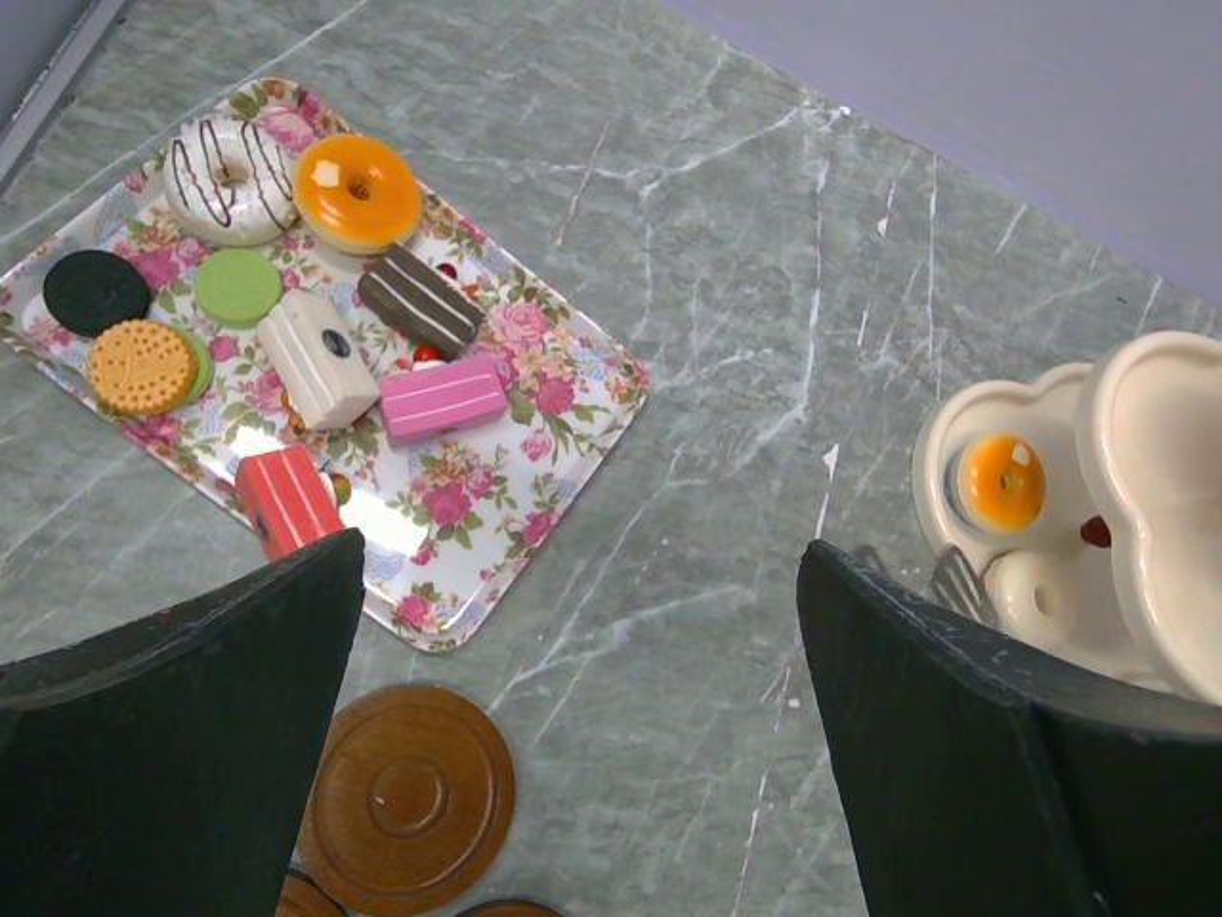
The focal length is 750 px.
Q: Does the orange doughnut near column 358, row 195 measure less than 3.3 centimetres from side to side? Yes or no?
A: No
Q: If I drew a straight line from the floral tray near column 455, row 511 to the white doughnut near column 226, row 172, how long would it be? Use a full sentence.
A: Going straight from the floral tray near column 455, row 511 to the white doughnut near column 226, row 172 covers 21.9 centimetres.
